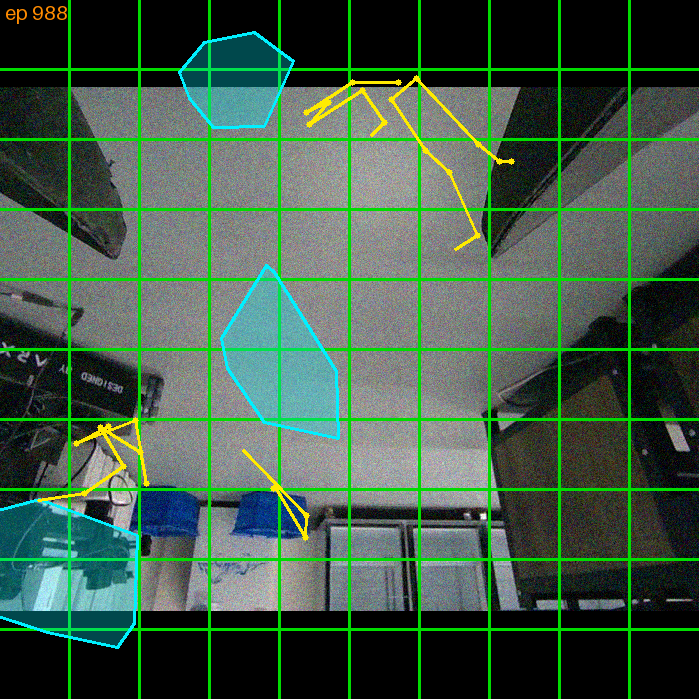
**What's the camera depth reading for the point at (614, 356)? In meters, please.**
The point at (614, 356) appears at a camera distance of 1.097 m.

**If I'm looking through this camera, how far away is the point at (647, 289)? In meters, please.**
By my estimate, the point at (647, 289) is 1.022 m from the camera.

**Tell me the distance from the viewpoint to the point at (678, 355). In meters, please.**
Along the camera's viewing axis, the point at (678, 355) is 0.921 m out.

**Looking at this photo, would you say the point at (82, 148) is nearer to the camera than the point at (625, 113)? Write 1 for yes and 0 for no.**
0

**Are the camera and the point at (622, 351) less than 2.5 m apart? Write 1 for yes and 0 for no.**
1

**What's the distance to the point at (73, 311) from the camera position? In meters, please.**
The distance from the camera to the point at (73, 311) is 1.059 m.

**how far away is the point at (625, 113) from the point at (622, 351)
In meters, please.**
The straight-line distance between the point at (622, 351) and the point at (625, 113) is 1.223 m.

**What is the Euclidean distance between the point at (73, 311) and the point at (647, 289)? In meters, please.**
Going straight from the point at (73, 311) to the point at (647, 289) covers 1.384 m.

